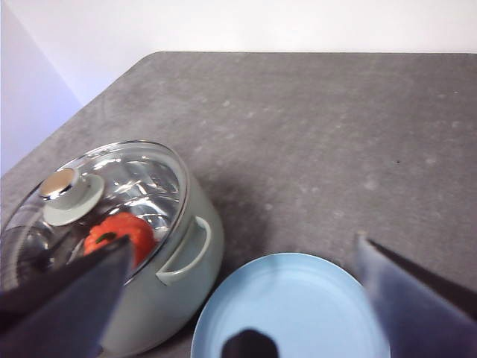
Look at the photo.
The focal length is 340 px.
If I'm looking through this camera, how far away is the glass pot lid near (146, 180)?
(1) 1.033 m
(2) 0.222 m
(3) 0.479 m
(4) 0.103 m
3
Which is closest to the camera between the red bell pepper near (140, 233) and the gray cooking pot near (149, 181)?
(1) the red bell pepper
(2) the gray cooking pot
1
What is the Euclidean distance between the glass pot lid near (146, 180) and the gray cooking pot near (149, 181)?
0.004 m
